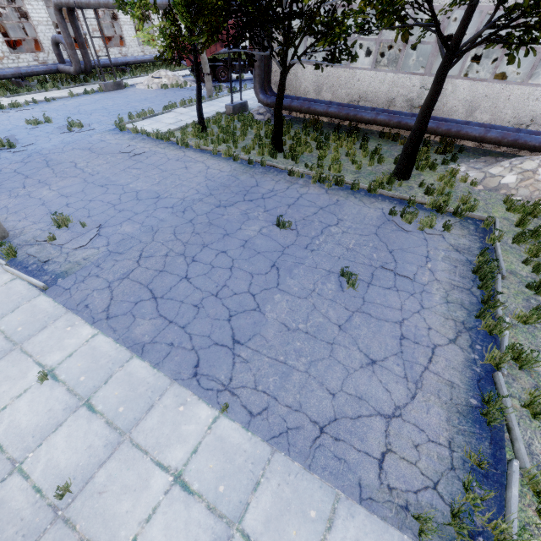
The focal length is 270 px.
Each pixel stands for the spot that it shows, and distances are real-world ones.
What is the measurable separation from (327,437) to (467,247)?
676 centimetres

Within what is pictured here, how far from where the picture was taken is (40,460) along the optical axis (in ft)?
12.6

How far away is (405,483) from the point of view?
3.73 meters

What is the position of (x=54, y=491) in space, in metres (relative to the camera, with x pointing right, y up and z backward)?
(-2.86, -2.93, -3.58)

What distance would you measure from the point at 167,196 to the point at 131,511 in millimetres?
8434

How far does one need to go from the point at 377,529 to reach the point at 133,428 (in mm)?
3626

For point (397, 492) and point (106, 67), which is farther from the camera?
point (106, 67)

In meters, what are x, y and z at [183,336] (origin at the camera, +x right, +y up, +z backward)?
(-1.73, -1.30, -5.36)

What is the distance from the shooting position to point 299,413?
14.3 feet

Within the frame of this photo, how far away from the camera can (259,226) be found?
323 inches

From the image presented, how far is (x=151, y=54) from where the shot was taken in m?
30.4

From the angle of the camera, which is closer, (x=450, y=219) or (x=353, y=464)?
(x=353, y=464)

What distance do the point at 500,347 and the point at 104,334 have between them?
7805 millimetres

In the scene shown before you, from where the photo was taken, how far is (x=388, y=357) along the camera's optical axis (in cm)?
512

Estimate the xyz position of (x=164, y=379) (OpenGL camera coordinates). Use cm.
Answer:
(-185, -189, -472)

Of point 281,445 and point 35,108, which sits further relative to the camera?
point 35,108

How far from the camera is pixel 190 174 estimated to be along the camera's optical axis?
424 inches

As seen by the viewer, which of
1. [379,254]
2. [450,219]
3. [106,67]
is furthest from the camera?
[106,67]

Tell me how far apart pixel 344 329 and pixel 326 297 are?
2.87ft

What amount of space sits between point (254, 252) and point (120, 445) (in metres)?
4.86

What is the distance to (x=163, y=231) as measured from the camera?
26.0ft

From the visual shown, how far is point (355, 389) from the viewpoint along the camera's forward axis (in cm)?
466

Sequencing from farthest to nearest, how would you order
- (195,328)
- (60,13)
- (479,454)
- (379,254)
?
(60,13) → (379,254) → (195,328) → (479,454)
